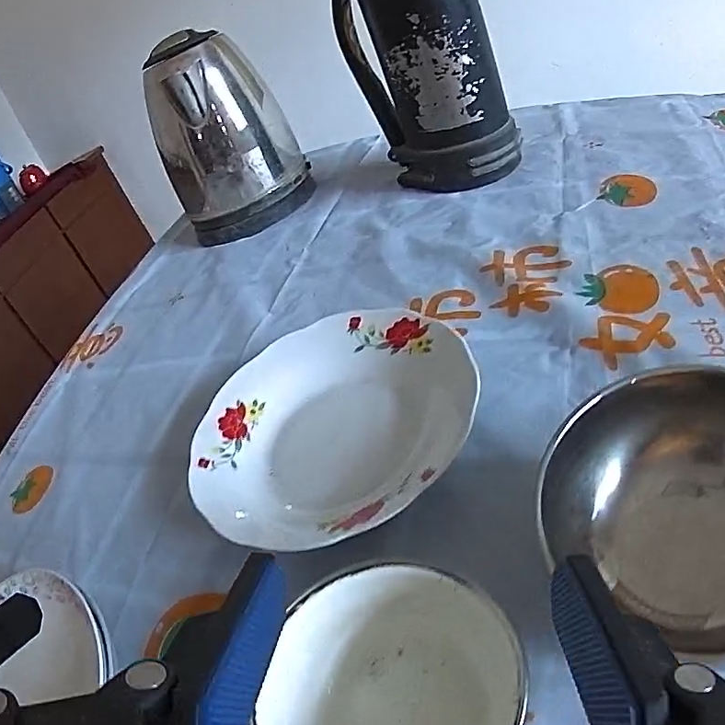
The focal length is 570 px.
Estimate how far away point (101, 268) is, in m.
2.128
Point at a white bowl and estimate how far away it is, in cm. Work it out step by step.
Pixel: (350, 413)
Edges: (190, 493), (475, 366)
Span in pixels = √((475 − 190)² + (493 − 366)²) = 312 px
Actual span ≈ 17.8 cm
Depth = focal length × actual span / span in pixels = 570 × 17.8 / 312 = 32.5 cm
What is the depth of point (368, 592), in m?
0.225
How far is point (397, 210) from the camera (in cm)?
53.0
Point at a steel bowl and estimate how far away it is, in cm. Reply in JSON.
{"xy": [708, 492], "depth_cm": 20.7}
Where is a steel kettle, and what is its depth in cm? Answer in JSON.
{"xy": [237, 168], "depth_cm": 56.3}
